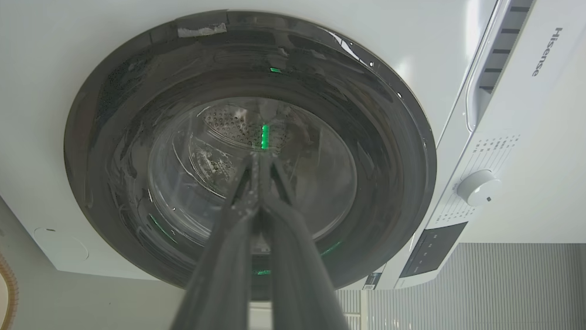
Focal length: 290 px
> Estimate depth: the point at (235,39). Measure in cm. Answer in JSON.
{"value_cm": 26.7}
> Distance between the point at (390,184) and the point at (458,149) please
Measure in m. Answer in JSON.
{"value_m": 0.124}
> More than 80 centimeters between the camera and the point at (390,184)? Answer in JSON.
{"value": false}
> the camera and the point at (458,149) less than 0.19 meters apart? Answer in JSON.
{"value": false}
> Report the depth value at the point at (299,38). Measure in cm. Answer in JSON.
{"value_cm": 27.0}
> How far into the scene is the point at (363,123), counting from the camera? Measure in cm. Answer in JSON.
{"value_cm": 33.4}
